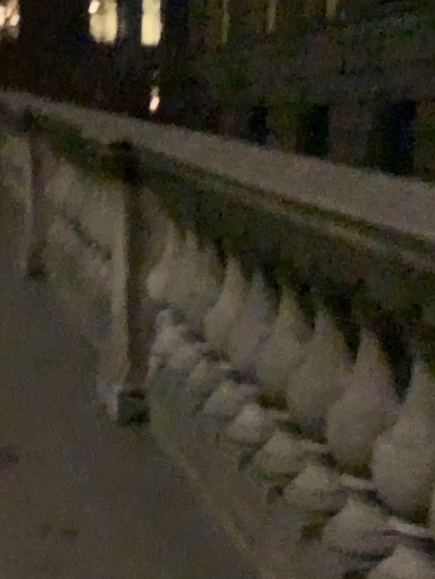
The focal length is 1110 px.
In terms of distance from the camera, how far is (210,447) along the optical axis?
11.1ft

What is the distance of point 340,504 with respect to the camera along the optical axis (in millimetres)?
2558

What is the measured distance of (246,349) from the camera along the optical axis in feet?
10.3

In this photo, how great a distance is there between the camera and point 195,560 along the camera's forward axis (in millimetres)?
3000

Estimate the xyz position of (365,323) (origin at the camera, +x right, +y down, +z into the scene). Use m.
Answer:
(0.32, 0.08, 2.44)

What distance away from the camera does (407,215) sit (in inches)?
74.9

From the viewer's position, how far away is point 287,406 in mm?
2843

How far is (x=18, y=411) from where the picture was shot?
4.34 metres

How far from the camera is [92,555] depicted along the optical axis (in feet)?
9.97

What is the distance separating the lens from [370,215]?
6.70 ft
